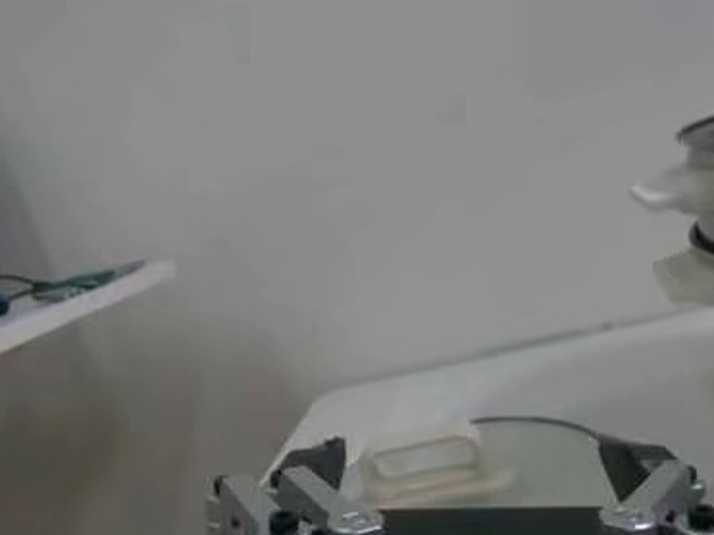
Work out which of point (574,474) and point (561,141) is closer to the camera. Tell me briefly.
That's point (574,474).

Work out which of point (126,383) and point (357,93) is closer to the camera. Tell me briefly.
That's point (357,93).

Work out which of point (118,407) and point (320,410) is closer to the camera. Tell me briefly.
That's point (320,410).

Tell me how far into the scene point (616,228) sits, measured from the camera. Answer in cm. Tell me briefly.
The camera is 67.5 cm from point (616,228).

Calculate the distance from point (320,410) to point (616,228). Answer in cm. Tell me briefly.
I'd say 39.2 cm.

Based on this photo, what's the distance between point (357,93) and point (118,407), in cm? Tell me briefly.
Approximately 52.3 cm.

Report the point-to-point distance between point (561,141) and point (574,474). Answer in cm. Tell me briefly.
I get 37.5 cm.

